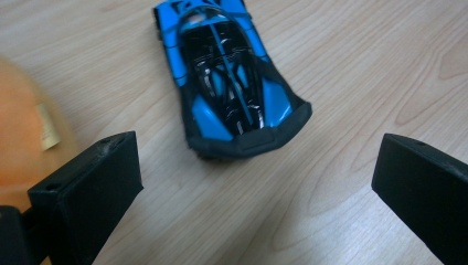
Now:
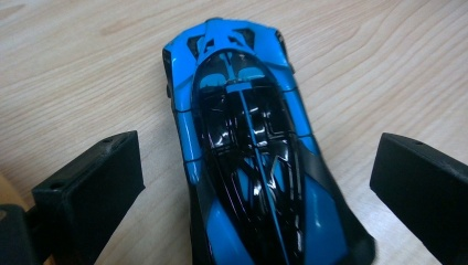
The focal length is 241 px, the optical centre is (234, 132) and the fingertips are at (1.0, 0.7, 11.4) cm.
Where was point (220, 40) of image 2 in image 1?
[195, 2]
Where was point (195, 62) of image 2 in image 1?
[178, 16]
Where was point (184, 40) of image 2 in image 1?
[168, 3]
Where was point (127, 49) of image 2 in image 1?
[124, 20]
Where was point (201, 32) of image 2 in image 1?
out of view
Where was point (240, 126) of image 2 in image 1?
[212, 45]
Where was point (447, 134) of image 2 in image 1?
[374, 59]
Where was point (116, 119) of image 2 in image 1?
[119, 67]
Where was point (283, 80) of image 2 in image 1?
[243, 23]
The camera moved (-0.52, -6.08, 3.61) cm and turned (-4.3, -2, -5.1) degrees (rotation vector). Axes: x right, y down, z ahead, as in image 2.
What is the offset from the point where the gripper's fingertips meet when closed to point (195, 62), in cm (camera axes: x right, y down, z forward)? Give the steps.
Match in image 1: (178, 16)
Lens distortion: small
Without the rotation = (178, 16) rotated by (4.3, 2, 5.1) degrees = (196, -11)
Disparity in y = -11 - 62 = -73 px
Pixels from centre = -11 - 132 = -143 px
Depth = (focal length * move down - pixels from centre * move ahead) / disparity = (241 * (-6.08) - (-143) * 3.61) / (-73) = (-1465.28 - (-516.23)) / (-73) = -949.05 / (-73) = 13.0 cm
Right of the camera = (x - centre x) * depth / focal length = (195 - 234) * 13.0 / 241 = -2.1 cm
Down from the camera = (y - centre y) * depth / focal length = (62 - 132) * 13.0 / 241 = -3.8 cm
Offset = (right, down, depth) - fingertips = (-2.1, -3.8, 13.0) - (1.0, 0.7, 11.4) = (-3.1, -4.5, 1.6) cm
Would closing now pinch that exact spot? no
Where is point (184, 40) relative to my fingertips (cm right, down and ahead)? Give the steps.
Match in image 1: (168, 3)
Lens distortion: small
Without the rotation = (168, 3) rotated by (4.3, 2, 5.1) degrees = (187, -25)
Disparity in y = -25 - 40 = -65 px
Pixels from centre = -25 - 132 = -157 px
Depth = (focal length * move down - pixels from centre * move ahead) / disparity = (241 * (-6.08) - (-157) * 3.61) / (-65) = (-1465.28 - (-566.77)) / (-65) = -898.51 / (-65) = 13.8 cm
Right of the camera = (x - centre x) * depth / focal length = (184 - 234) * 13.8 / 241 = -2.9 cm
Down from the camera = (y - centre y) * depth / focal length = (40 - 132) * 13.8 / 241 = -5.3 cm
Offset = (right, down, depth) - fingertips = (-2.9, -5.3, 13.8) - (1.0, 0.7, 11.4) = (-3.9, -6.0, 2.4) cm
Would closing now pinch that exact spot? no
